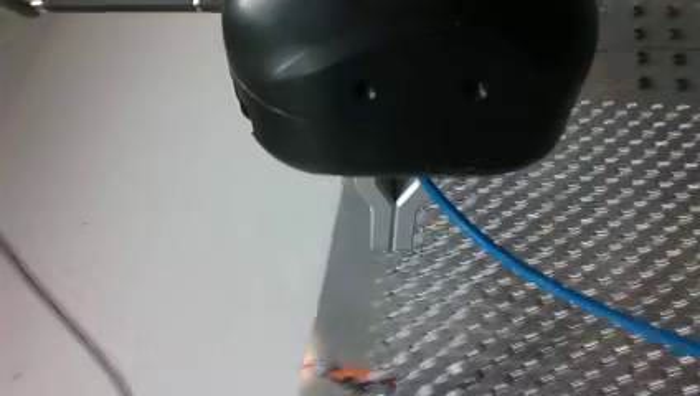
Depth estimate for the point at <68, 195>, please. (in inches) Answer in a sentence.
The camera is separated from the point at <68, 195> by 20.2in.
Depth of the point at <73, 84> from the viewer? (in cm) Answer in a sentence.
The point at <73, 84> sits 59.8cm from the camera.
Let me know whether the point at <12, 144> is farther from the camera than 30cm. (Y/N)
Y
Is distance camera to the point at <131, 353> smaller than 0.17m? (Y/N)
N
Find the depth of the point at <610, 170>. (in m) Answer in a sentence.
Relative to the camera, the point at <610, 170> sits at a depth of 0.416m.
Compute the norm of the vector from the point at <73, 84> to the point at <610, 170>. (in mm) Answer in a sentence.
Taking depth into account, the point at <73, 84> and the point at <610, 170> are 587mm apart.
